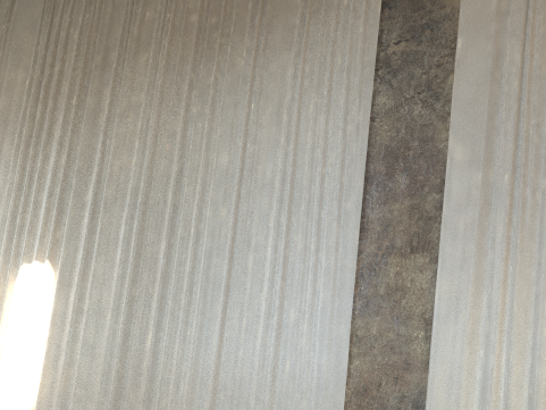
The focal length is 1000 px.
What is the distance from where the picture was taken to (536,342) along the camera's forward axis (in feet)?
33.3

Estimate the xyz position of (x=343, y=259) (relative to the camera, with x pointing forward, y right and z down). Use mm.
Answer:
(11386, 789, 623)

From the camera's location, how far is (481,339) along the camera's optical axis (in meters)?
10.5

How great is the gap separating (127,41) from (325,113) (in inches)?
133

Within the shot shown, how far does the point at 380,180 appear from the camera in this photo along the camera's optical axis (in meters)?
11.7

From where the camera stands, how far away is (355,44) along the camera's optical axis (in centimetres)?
1228

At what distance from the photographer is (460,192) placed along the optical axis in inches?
436

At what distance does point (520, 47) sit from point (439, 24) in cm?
114

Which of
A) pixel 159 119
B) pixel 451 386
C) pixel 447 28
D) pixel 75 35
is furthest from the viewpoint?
pixel 75 35

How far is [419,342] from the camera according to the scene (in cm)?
1084

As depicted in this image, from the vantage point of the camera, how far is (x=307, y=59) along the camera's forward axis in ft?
41.1

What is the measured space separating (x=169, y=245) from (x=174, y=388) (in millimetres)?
1833

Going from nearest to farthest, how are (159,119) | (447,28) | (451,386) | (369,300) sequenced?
(451,386) → (369,300) → (447,28) → (159,119)

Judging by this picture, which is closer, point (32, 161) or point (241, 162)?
point (241, 162)

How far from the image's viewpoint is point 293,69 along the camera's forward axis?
12483mm

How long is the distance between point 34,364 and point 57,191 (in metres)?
2.40

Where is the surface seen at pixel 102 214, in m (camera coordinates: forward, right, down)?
(12.94, -2.23, 0.12)

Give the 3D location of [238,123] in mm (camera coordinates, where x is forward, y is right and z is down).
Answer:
(12593, -435, -1014)

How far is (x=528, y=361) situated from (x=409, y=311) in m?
1.41

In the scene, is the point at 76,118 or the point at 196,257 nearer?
the point at 196,257

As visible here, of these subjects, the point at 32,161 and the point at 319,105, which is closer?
the point at 319,105

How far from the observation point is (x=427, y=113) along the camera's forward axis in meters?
11.8

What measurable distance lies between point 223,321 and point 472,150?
3.41 metres
